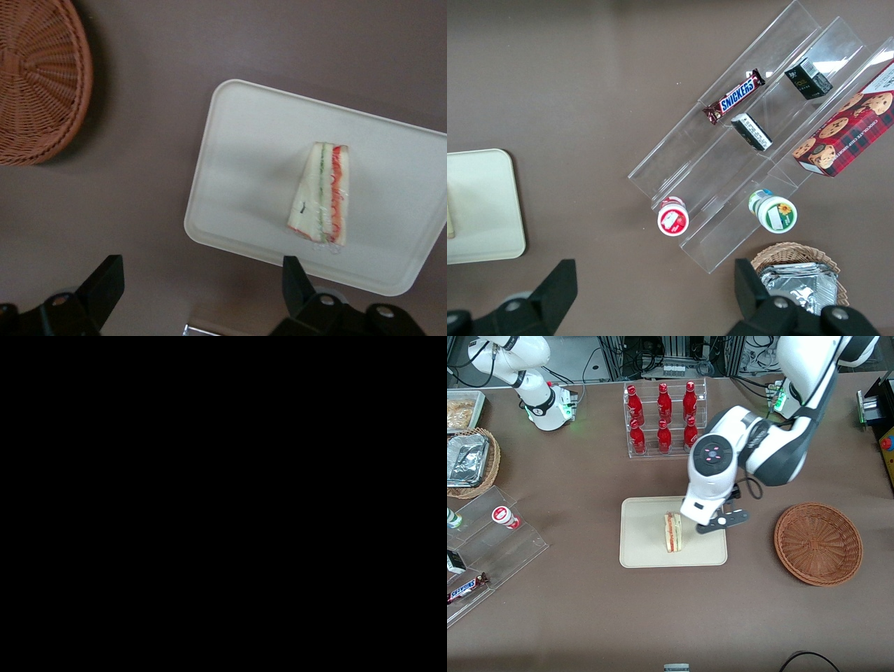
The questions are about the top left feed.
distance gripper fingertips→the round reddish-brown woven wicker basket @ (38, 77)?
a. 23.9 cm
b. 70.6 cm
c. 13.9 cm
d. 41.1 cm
d.
